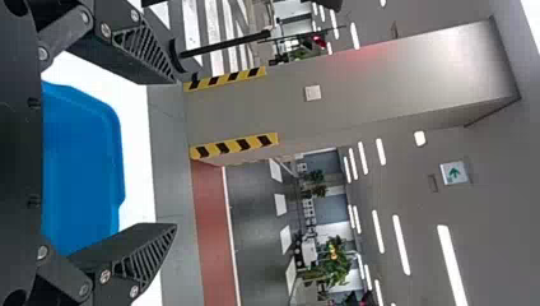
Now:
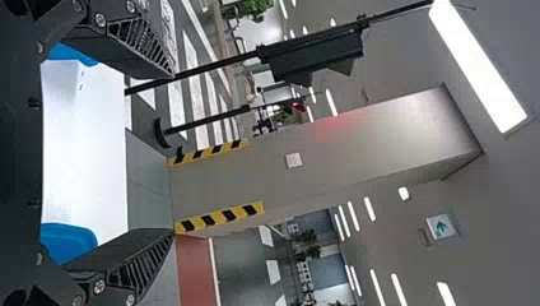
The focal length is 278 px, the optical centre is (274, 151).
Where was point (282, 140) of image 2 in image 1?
[301, 72]
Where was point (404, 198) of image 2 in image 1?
[419, 143]
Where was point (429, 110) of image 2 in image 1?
[468, 46]
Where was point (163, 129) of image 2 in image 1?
[178, 52]
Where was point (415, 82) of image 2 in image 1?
[457, 14]
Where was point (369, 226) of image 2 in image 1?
[378, 170]
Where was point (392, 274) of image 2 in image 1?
[394, 215]
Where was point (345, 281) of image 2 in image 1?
[347, 219]
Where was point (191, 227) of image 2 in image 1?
[206, 153]
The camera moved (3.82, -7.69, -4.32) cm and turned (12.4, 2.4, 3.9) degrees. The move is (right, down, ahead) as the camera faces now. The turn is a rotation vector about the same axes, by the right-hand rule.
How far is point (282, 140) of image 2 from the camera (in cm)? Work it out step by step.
Same point in image 1: (301, 72)
Lens distortion: small
Corrected for the turn = (301, 72) rotated by (-12.4, -2.4, -3.9) degrees = (285, 133)
Shift in y = 133 − 140 = -7 px, too small to triangulate
Depth ≈ 257.5 cm
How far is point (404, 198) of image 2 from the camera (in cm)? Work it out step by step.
Same point in image 1: (419, 143)
Lens distortion: small
Corrected for the turn = (419, 143) rotated by (-12.4, -2.4, -3.9) degrees = (407, 194)
Shift in y = 194 − 198 = -4 px, too small to triangulate
Depth ≈ 415.8 cm
